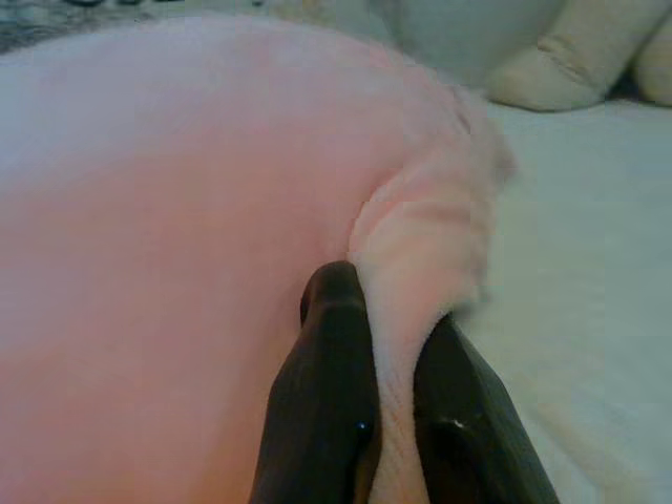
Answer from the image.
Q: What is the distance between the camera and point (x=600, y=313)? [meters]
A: The camera is separated from point (x=600, y=313) by 0.409 meters.
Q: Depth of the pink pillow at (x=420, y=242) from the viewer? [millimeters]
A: The pink pillow at (x=420, y=242) lies at roughly 92 millimeters from the camera.
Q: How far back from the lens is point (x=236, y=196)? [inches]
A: From the viewpoint of this photo, point (x=236, y=196) is 4.4 inches away.
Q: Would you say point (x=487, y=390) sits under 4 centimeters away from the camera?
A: Nope
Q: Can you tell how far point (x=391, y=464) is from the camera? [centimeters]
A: The range from the camera to point (x=391, y=464) is 6.0 centimeters.
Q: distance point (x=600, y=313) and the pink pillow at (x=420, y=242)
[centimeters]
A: Measured point to point, point (x=600, y=313) and the pink pillow at (x=420, y=242) are 40.0 centimeters apart.
